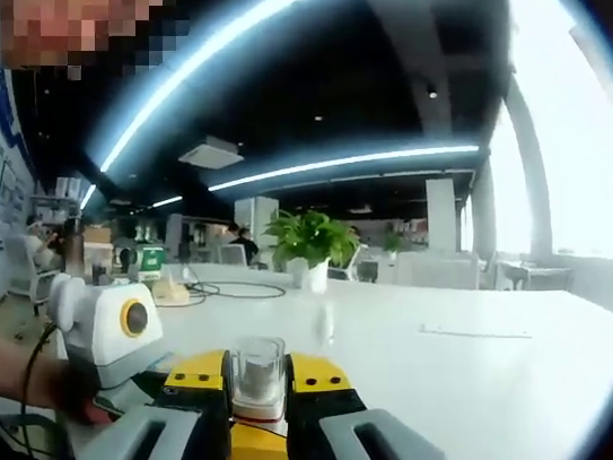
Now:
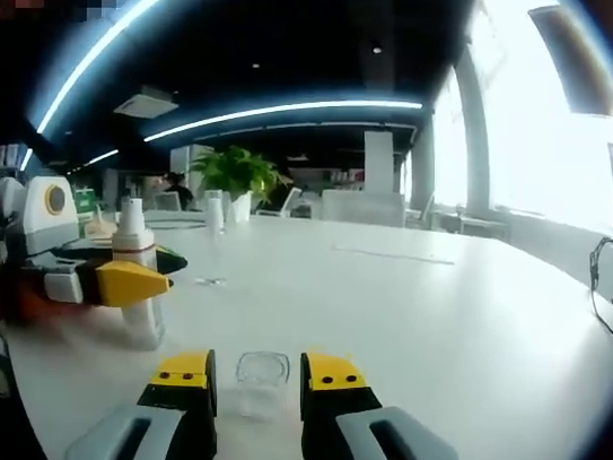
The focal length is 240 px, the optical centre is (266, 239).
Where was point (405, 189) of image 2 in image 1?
[467, 237]
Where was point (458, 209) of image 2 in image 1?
[522, 256]
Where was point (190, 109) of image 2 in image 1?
[254, 161]
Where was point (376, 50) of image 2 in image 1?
[432, 95]
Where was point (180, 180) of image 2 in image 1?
[244, 232]
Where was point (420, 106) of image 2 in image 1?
[477, 149]
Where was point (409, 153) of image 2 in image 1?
[468, 197]
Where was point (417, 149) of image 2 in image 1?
[476, 193]
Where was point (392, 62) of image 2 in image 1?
[447, 106]
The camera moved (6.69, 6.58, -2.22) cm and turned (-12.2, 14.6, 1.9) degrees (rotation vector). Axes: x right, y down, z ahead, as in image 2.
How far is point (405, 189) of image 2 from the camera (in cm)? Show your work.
In image 1: (467, 237)
Lens distortion: too large to triangulate
Depth by eye: about 457.6 cm
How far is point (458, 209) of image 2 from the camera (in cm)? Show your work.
In image 1: (522, 256)
Lens distortion: too large to triangulate
Depth by eye: about 191.8 cm
